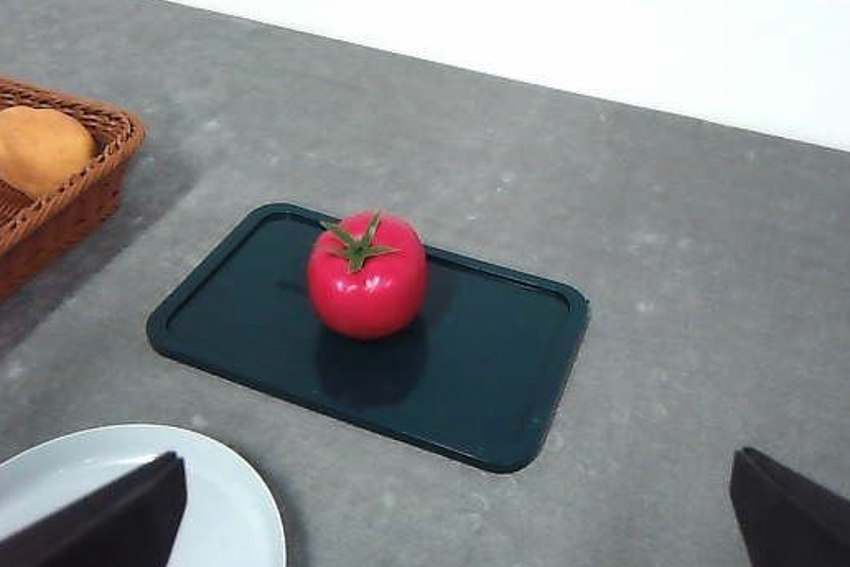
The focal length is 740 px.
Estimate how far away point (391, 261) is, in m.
0.462
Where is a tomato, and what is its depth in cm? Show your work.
Location: (366, 274)
Edges: (358, 336), (375, 214)
Span in pixels = √((375 - 358)² + (336 - 214)²) = 123 px
Physical span ≈ 7.9 cm
Depth = focal length · physical span / span in pixels = 740 · 7.9 / 123 = 47.5 cm
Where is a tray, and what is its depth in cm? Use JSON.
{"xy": [478, 373], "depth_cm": 47.8}
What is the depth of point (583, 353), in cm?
49.9
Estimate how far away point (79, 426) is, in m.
0.440
